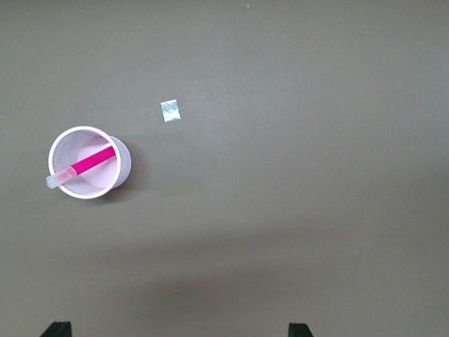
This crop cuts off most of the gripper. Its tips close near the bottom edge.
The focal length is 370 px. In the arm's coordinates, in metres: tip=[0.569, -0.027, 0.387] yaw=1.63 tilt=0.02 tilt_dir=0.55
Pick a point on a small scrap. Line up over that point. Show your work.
Small scrap: at (171, 109)
Going straight down, the gripper lands at: (196, 207)
Error right in the picture ≈ -0.034 m
Error up in the picture ≈ 0.145 m
Picture right, in the arm's axes = (cos(yaw), sin(yaw)) = (cos(1.63), sin(1.63)) = (-0.059, 0.998)
Picture up, in the arm's axes = (-sin(yaw), cos(yaw)) = (-0.998, -0.059)
Move = error right × picture right + error up × picture up = -0.034 × (-0.059, 0.998) + 0.145 × (-0.998, -0.059) = (-0.143, -0.042) m
Goal = tip + move = (0.569, -0.027) + (-0.143, -0.042) = (0.426, -0.069) m
Length of the move = √((-0.143)² + (-0.042)²) = 0.149 m
Lined up to begin with (within 0.02 m)? 0.149 ≥ 0.02, so no
